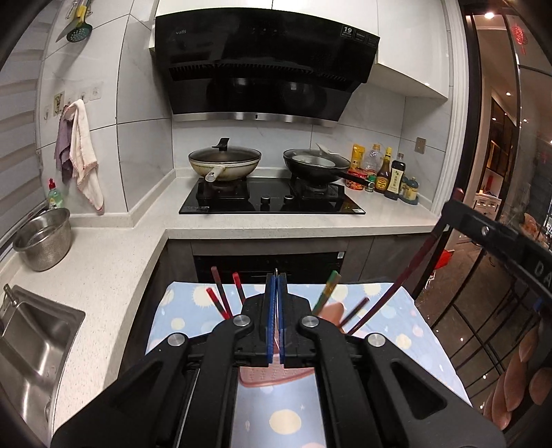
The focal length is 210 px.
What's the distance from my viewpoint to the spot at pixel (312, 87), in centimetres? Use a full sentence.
The camera is separated from the spot at pixel (312, 87) by 85.2 cm.
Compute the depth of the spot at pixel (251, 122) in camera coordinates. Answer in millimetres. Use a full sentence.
The camera is separated from the spot at pixel (251, 122) by 1058 mm.
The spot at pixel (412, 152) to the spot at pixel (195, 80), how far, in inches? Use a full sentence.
The Euclidean distance from the spot at pixel (412, 152) to the spot at pixel (195, 80) measures 51.3 in.
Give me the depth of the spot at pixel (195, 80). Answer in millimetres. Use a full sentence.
Looking through the camera, the spot at pixel (195, 80) is about 751 mm away.
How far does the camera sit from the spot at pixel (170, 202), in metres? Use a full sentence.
Along the camera's viewing axis, the spot at pixel (170, 202) is 0.819 m out.
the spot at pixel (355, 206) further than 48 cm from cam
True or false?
True.
